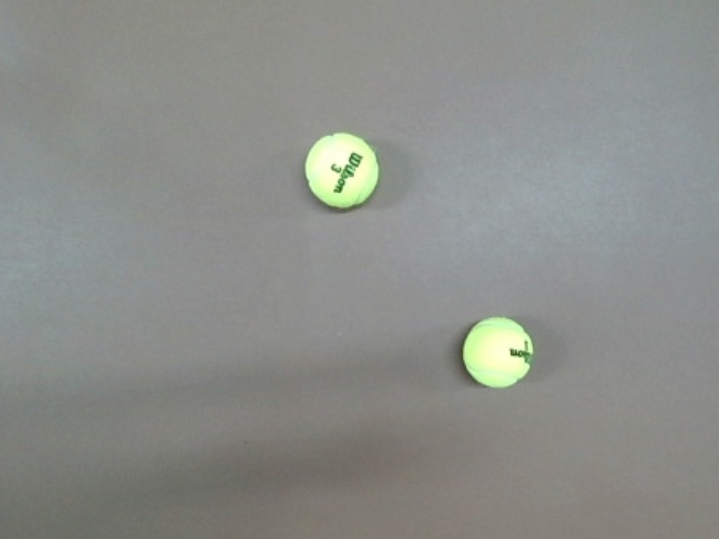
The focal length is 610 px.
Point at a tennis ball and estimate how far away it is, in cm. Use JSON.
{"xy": [342, 165], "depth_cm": 55.4}
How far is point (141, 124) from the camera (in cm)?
60.8
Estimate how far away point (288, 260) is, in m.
0.625
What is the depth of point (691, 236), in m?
0.621
